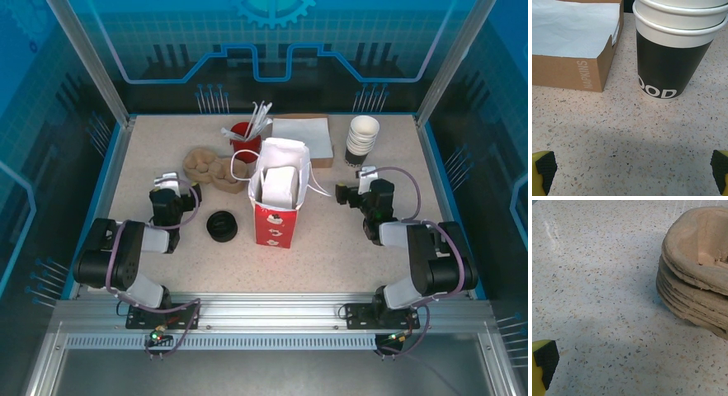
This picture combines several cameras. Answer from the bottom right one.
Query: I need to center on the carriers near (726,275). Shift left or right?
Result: right
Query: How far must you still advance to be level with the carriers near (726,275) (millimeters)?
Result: 34
